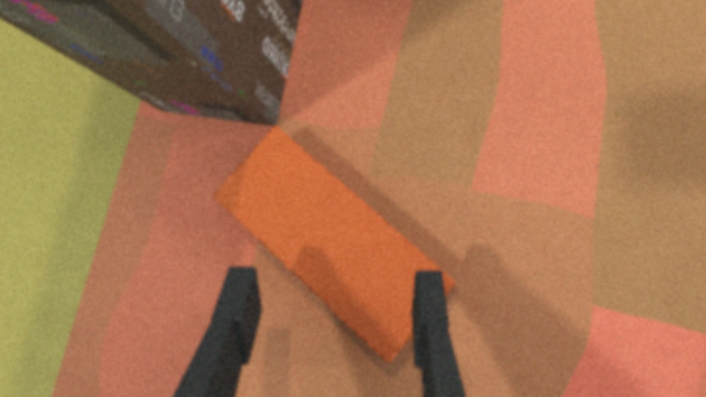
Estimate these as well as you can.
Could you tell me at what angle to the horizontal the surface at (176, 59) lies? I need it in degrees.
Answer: 90
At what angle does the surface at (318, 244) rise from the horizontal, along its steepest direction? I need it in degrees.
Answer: 0
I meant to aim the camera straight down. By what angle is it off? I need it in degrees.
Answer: 13
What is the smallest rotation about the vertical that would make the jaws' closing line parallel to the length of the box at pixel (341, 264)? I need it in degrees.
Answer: 40
